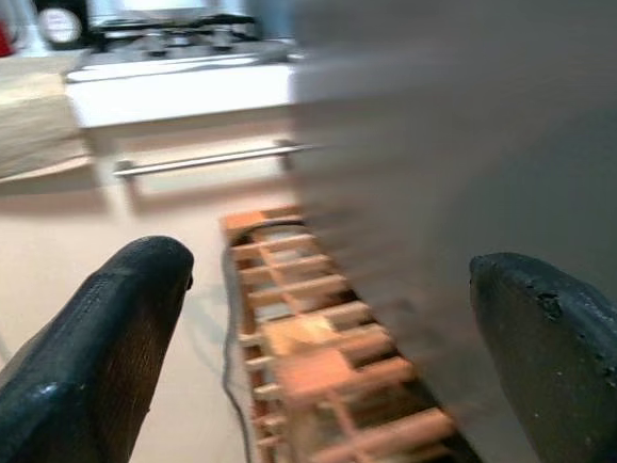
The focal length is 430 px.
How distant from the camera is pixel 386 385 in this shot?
311 mm

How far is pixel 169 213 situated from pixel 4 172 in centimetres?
16.7

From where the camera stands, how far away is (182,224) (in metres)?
0.516

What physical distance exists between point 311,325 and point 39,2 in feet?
2.645

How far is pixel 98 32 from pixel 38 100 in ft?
1.385

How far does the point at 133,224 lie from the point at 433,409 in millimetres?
370

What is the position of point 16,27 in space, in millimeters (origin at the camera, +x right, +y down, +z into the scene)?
(-555, -388, 799)

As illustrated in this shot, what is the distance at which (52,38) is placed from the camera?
0.774 metres

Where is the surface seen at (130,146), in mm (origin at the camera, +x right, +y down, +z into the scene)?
(-190, -91, 456)

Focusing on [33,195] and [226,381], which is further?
[226,381]

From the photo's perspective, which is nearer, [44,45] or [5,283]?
[5,283]

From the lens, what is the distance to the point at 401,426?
0.936 feet

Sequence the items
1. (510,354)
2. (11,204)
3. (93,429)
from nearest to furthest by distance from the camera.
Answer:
(93,429) → (510,354) → (11,204)

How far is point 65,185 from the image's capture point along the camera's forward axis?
451 millimetres

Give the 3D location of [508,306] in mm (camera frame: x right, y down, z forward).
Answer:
(39, 15, 85)

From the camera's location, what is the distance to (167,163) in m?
0.468

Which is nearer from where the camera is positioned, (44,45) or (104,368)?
(104,368)

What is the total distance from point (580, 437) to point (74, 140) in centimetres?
45.9

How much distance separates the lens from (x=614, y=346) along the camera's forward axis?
0.208 ft

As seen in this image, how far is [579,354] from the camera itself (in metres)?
0.068

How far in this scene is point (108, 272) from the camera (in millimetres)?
74

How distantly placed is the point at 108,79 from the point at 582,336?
1.551 ft

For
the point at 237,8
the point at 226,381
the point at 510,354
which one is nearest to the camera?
the point at 510,354
